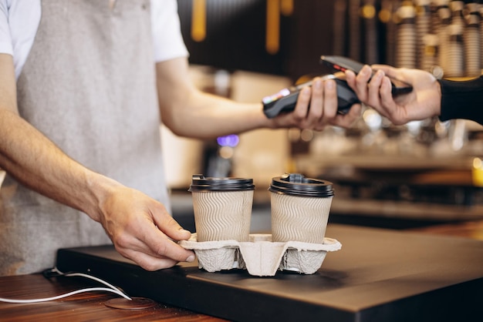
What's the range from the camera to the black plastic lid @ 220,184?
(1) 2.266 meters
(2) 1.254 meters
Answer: (2) 1.254 meters
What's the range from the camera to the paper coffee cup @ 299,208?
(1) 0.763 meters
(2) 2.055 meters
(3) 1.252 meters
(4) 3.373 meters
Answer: (3) 1.252 meters
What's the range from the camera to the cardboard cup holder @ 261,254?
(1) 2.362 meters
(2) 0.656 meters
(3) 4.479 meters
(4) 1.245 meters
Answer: (4) 1.245 meters
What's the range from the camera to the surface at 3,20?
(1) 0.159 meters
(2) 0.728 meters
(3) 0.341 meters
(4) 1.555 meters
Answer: (4) 1.555 meters
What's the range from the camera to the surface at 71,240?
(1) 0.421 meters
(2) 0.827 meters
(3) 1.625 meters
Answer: (3) 1.625 meters
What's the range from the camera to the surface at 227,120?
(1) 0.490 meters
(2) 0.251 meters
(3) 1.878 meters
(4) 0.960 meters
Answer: (3) 1.878 meters
